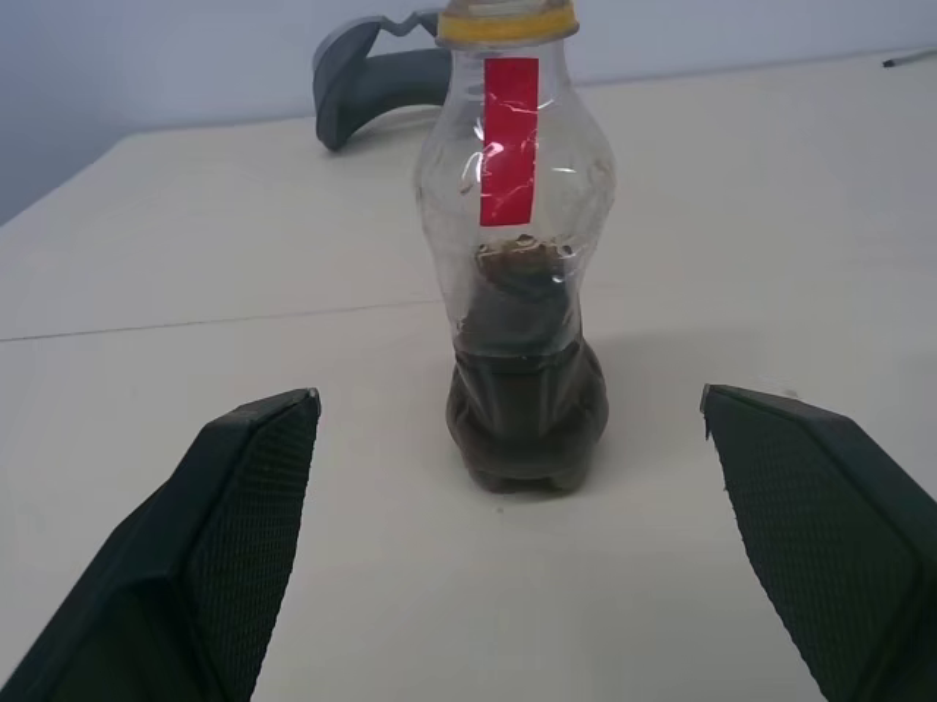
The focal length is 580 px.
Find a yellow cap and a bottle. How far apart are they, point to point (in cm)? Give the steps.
Yellow cap: at (470, 22), depth ≈ 12.6 cm
Bottle: at (516, 168), depth ≈ 13.3 cm
Gap across the image ≈ 3.2 cm
Depth gap = 13.3 - 12.6 = 0.7 cm
Total distance = sqrt(gap across the image^2 + depth gap^2) = sqrt(3.2^2 + 0.7^2) = 3.3 cm
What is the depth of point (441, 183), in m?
0.144
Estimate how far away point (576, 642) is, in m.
0.152
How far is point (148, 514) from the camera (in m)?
0.062
